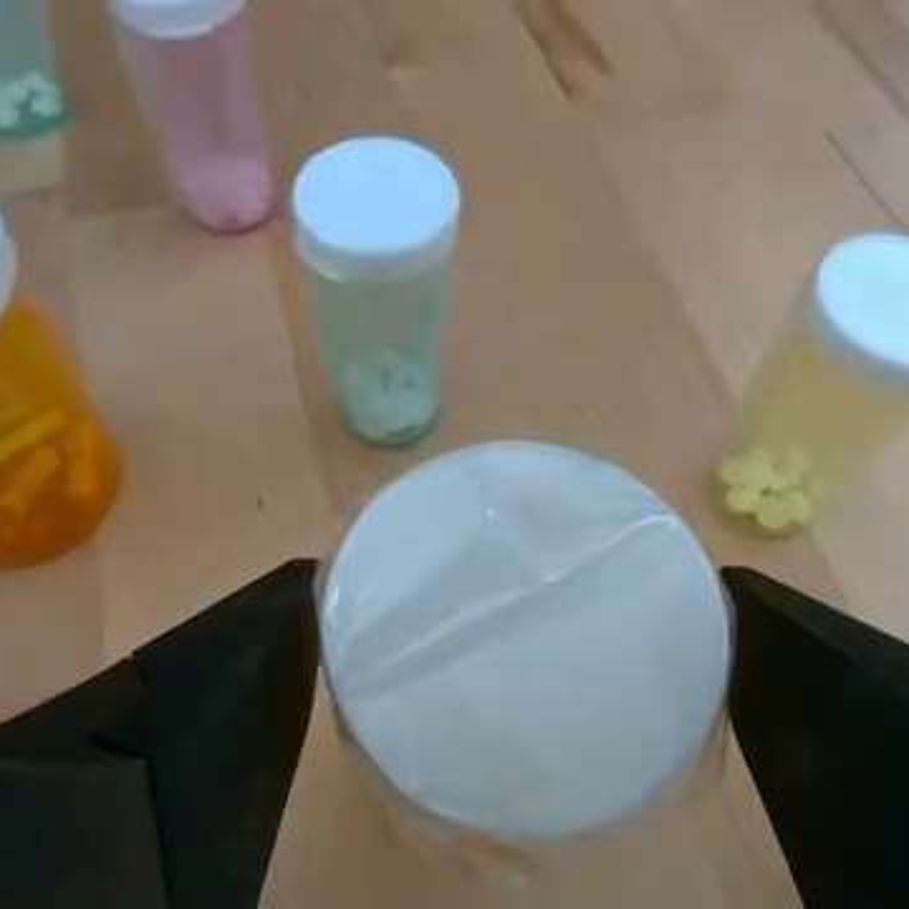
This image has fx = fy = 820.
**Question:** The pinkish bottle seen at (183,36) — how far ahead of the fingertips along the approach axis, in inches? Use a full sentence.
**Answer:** Depth-wise, along the approach, the pinkish bottle seen at (183,36) lies in front of the fingers by 3.3in.

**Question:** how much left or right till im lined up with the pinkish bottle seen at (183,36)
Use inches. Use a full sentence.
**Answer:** The left/right displacement of the pinkish bottle seen at (183,36) relative to the tool tip is 2.5in left.

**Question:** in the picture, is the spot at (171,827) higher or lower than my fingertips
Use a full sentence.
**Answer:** In the picture, the spot at (171,827) appears lower than the fingertips.

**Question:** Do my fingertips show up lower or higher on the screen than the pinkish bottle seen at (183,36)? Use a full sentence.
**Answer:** The fingertips are lower in the picture.

